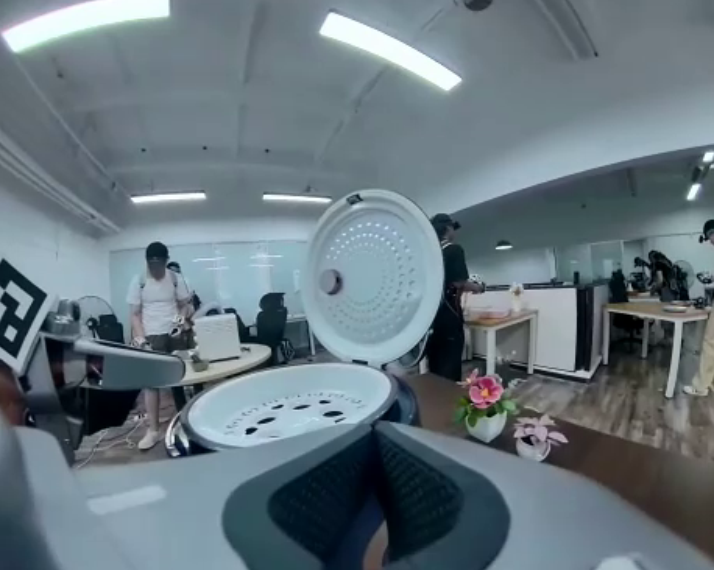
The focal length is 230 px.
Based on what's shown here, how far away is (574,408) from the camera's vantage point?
1.27m

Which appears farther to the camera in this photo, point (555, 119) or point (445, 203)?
point (445, 203)

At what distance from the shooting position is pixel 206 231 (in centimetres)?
449.0

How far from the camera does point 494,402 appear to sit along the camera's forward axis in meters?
0.35

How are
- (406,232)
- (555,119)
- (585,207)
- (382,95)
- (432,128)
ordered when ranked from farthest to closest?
(585,207), (432,128), (382,95), (555,119), (406,232)

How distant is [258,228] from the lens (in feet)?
16.07

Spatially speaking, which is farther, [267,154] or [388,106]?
[267,154]

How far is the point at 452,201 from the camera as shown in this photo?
124.53 inches

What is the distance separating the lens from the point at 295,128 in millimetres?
3404

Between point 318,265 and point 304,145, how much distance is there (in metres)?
4.27

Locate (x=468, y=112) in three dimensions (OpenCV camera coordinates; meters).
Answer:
(1.458, -2.382, 2.637)

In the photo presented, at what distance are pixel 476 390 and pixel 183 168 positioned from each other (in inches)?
214.86

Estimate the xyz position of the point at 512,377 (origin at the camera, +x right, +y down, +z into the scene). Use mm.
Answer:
(1672, 986, 2107)

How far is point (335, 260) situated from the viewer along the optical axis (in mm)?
400

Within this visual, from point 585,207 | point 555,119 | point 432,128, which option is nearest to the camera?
point 555,119

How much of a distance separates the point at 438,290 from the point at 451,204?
339.6 cm

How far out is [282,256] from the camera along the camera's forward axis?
509.3cm

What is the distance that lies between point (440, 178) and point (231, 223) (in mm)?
4148

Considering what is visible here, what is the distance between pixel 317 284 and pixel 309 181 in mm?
5021

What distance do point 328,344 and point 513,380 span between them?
2.52 metres

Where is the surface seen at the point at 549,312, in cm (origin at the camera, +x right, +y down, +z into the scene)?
(201.4, 25.4, 200.2)

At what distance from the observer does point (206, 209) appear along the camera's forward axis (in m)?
4.47

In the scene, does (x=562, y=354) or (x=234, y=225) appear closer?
(x=562, y=354)
